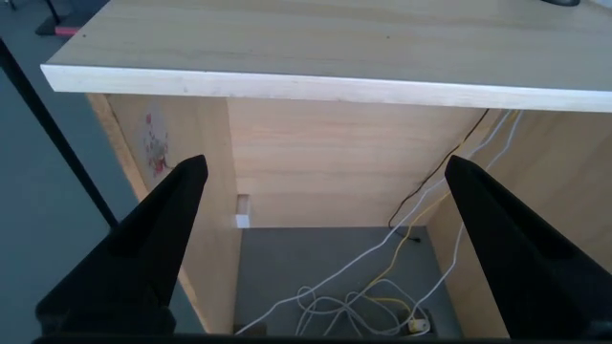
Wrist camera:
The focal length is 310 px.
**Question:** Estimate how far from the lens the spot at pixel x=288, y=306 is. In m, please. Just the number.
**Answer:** 1.012

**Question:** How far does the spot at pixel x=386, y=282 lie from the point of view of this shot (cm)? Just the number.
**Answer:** 108.9

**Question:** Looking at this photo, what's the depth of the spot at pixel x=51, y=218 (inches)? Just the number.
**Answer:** 45.8

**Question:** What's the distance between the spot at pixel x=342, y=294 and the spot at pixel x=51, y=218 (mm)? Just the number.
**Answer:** 1109

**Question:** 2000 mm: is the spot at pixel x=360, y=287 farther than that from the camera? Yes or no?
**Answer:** No

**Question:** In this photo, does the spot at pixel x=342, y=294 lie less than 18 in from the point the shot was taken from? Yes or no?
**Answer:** No

